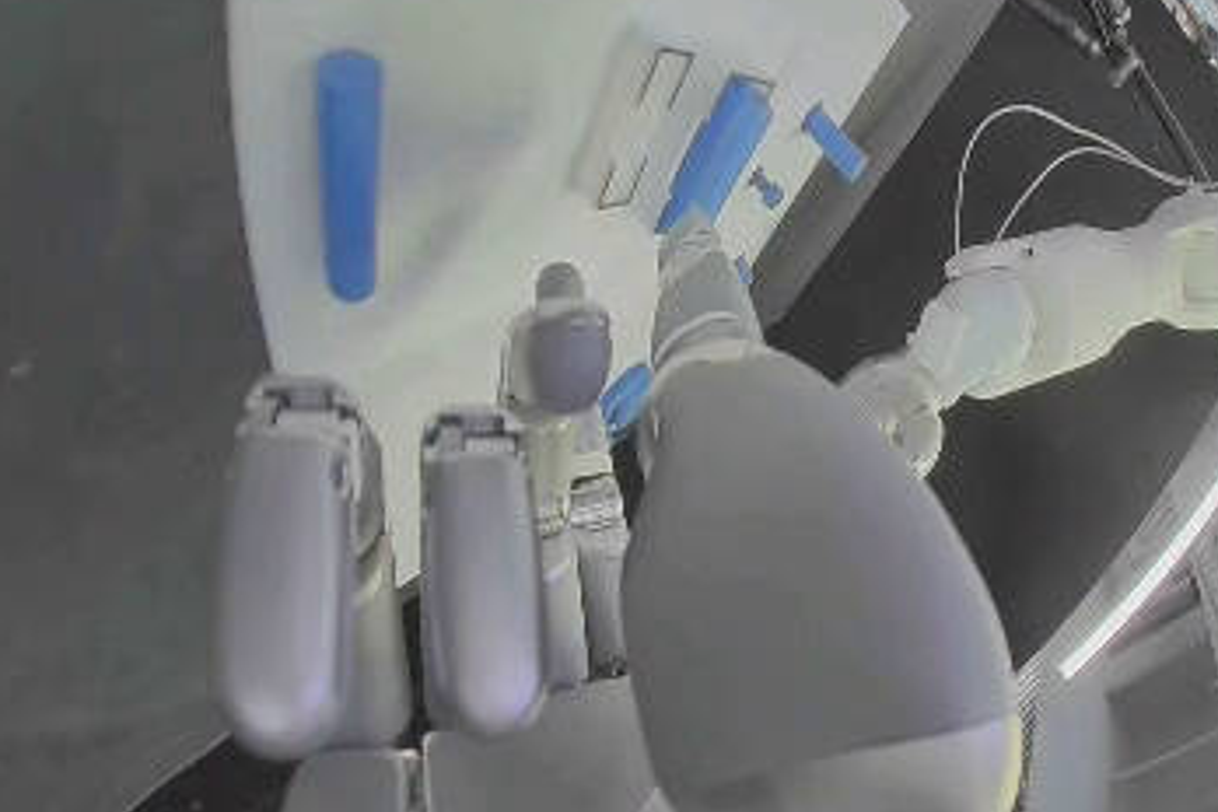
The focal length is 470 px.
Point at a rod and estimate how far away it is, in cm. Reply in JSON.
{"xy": [351, 169], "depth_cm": 8.3}
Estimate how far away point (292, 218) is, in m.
0.092
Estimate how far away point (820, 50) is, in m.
0.228
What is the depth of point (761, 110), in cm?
17.0
